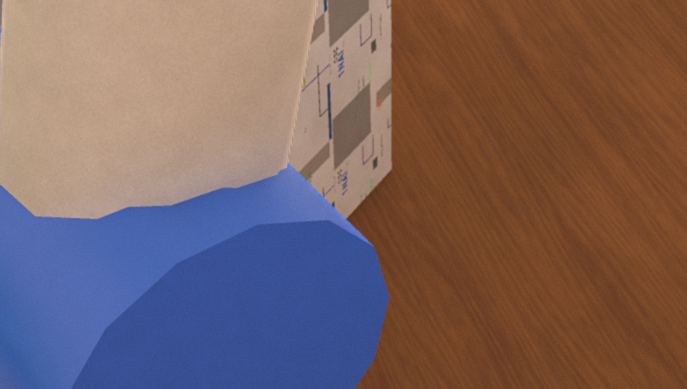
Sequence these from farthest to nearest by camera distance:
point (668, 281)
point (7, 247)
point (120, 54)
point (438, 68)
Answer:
point (438, 68), point (668, 281), point (7, 247), point (120, 54)

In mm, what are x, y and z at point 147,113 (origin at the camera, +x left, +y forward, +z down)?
(47, 370, -19)

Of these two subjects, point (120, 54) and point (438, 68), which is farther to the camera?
point (438, 68)

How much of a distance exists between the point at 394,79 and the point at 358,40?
13.2cm

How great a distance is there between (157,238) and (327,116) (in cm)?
27.7

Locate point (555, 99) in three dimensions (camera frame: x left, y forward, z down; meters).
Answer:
(-0.105, 0.763, -0.047)

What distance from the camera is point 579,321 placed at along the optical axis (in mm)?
654

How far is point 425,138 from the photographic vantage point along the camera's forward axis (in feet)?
2.439

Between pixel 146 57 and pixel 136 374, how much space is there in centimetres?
8.1

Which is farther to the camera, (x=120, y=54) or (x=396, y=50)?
(x=396, y=50)

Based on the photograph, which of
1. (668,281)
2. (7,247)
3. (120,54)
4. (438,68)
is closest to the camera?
(120,54)

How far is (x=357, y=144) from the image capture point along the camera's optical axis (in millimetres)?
684

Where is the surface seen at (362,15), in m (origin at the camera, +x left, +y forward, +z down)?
(-0.008, 0.641, -0.075)

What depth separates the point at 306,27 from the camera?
0.387 metres

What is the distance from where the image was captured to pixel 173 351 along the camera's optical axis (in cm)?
38.9

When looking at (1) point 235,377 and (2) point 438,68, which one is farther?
(2) point 438,68

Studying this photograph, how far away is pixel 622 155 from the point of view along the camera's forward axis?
73.1 centimetres

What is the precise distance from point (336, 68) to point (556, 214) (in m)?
0.134

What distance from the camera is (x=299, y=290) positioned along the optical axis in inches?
15.94

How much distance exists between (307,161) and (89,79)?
28.4 cm

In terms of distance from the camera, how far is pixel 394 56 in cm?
79.1

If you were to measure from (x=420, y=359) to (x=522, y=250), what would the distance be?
0.259ft

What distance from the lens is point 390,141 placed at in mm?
713
